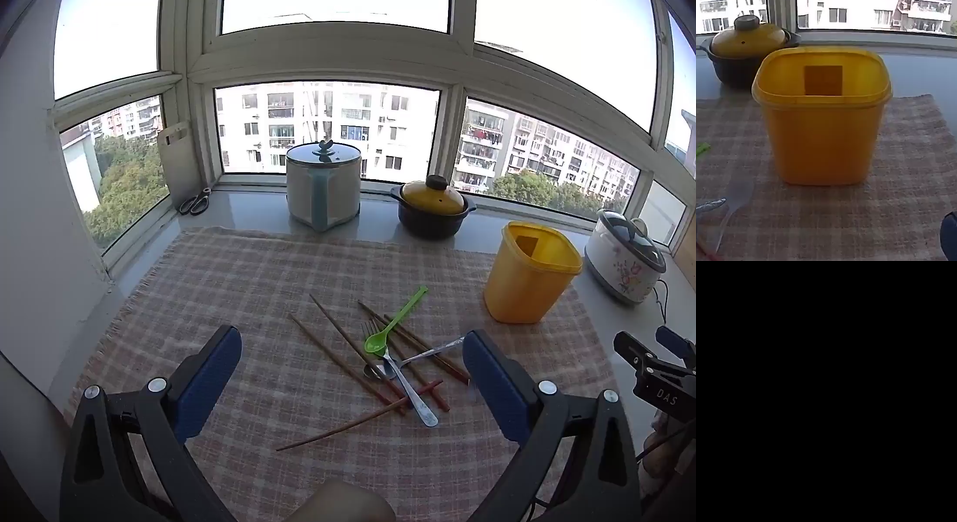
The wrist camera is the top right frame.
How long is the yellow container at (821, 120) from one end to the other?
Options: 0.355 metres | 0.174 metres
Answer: 0.174 metres
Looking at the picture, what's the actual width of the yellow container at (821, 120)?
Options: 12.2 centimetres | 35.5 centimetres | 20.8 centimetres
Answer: 12.2 centimetres
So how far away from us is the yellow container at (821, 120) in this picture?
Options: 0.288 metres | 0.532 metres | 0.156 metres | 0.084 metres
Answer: 0.288 metres
